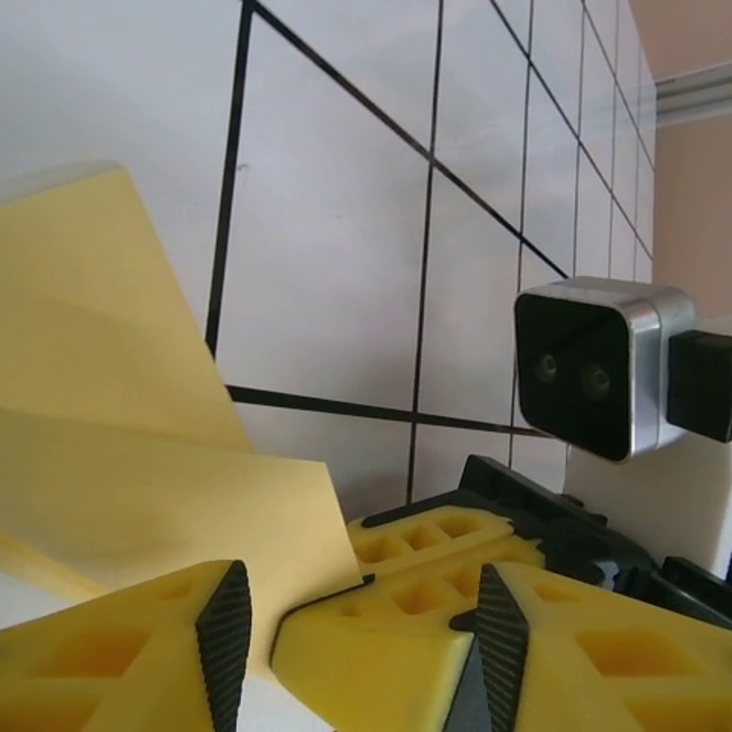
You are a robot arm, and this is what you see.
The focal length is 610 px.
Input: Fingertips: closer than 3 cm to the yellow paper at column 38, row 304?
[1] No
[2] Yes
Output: [1]
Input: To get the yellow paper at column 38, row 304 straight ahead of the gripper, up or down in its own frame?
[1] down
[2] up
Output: [2]
